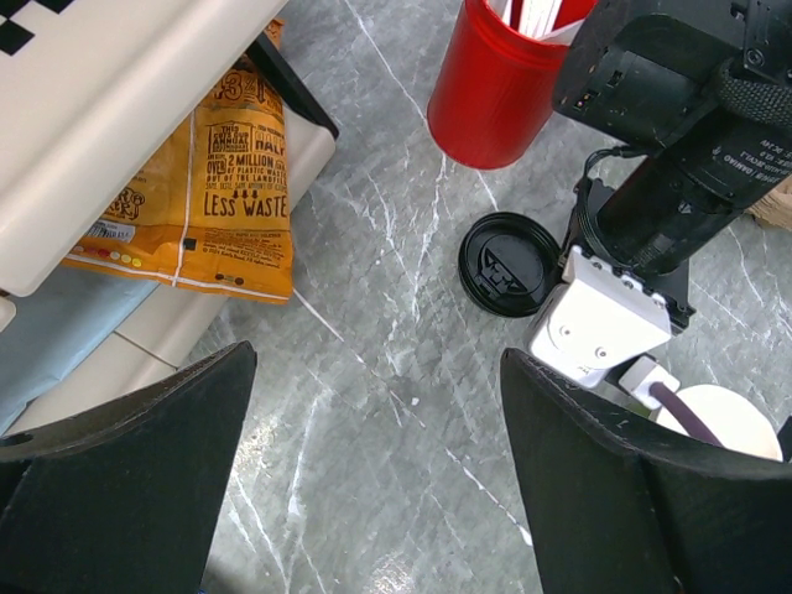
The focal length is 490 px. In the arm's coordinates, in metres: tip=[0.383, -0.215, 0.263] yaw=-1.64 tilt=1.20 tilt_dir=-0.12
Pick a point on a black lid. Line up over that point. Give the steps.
Black lid: pixel (510, 254)
Going straight down, the gripper lands at: (344, 417)
Offset right in the image ≈ 0.136 m
Offset up in the image ≈ 0.140 m
Image right, in the arm's axes = (cos(yaw), sin(yaw)) = (cos(-1.64), sin(-1.64)) = (-0.069, -0.998)
Image up, in the arm's axes = (-sin(yaw), cos(yaw)) = (0.998, -0.069)
Move = offset right * image right + offset up * image up = 0.136 * (-0.069, -0.998) + 0.140 * (0.998, -0.069) = (0.130, -0.145) m
Goal = tip + move = (0.383, -0.215) + (0.130, -0.145) = (0.513, -0.360) m
Distance to move = sqrt(0.130^2 + (-0.145)^2) = 0.195 m
Lined up to begin with (within 0.02 m)? 0.195 >= 0.02, so no
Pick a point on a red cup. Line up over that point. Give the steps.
Red cup: pixel (490, 104)
Going straight down, the gripper lands at: (344, 417)
Offset right in the image ≈ 0.100 m
Offset up in the image ≈ 0.236 m
Image right, in the arm's axes = (cos(yaw), sin(yaw)) = (cos(-1.64), sin(-1.64)) = (-0.069, -0.998)
Image up, in the arm's axes = (-sin(yaw), cos(yaw)) = (0.998, -0.069)
Move = offset right * image right + offset up * image up = 0.100 * (-0.069, -0.998) + 0.236 * (0.998, -0.069) = (0.229, -0.116) m
Goal = tip + move = (0.383, -0.215) + (0.229, -0.116) = (0.612, -0.331) m
Distance to move = sqrt(0.229^2 + (-0.116)^2) = 0.257 m
Lined up to begin with (within 0.02 m)? 0.257 >= 0.02, so no
